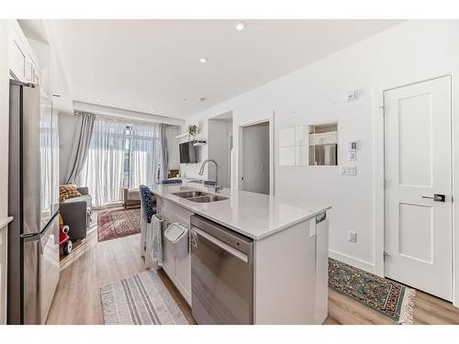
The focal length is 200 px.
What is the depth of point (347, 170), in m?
2.32
